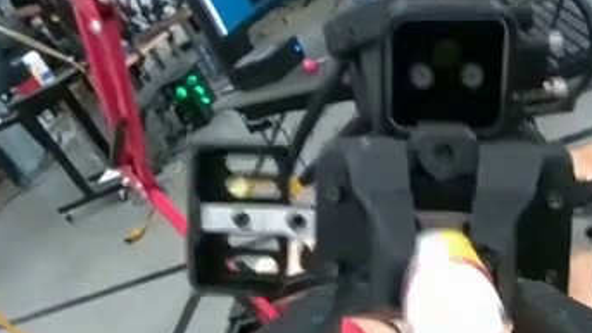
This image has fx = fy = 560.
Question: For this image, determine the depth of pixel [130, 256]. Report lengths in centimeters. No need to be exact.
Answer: Close to 327 centimeters.

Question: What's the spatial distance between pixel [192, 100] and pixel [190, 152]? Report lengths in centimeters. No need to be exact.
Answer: I'd say 457 centimeters.

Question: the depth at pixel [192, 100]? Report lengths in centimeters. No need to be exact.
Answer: About 469 centimeters.

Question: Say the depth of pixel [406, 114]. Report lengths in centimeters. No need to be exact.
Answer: Around 21 centimeters.

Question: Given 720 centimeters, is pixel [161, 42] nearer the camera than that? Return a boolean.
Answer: True

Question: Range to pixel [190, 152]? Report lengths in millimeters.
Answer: About 218 millimeters from the camera.

